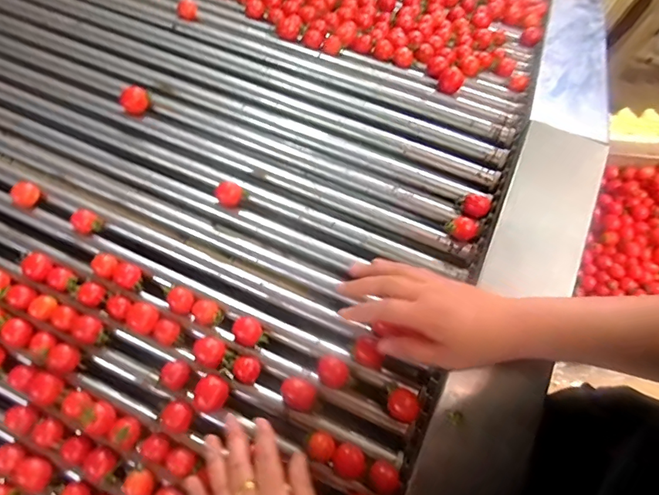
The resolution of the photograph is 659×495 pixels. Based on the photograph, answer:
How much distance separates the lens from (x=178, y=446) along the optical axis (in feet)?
1.387

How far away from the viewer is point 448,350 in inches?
15.56

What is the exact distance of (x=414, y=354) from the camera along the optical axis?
400mm

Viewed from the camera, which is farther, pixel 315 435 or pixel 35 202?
pixel 35 202

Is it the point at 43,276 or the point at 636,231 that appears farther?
the point at 636,231

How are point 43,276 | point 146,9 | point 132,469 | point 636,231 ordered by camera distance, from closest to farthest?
point 132,469 → point 43,276 → point 146,9 → point 636,231

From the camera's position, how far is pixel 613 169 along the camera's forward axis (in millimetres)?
944

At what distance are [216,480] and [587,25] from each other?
79.3cm

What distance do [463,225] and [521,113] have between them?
19.1 centimetres

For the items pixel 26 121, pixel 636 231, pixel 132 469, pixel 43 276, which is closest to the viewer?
pixel 132 469

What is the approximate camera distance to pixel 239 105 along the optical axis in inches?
22.12

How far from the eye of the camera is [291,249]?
1.646 ft

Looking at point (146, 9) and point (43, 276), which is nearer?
point (43, 276)

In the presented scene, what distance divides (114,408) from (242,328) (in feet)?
0.441

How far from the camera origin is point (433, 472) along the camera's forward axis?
403 mm

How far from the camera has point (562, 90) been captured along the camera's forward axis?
0.605 meters

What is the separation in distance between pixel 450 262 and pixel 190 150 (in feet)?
1.056

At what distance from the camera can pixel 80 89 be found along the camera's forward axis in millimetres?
569

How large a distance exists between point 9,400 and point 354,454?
0.332 metres

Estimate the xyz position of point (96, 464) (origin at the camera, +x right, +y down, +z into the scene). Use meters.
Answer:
(-0.204, 0.189, 0.403)

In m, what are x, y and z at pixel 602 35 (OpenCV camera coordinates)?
(0.389, -0.303, 0.675)

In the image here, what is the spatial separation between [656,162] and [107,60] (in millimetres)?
961

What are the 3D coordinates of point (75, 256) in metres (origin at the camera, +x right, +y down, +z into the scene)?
(-0.274, 0.010, 0.491)
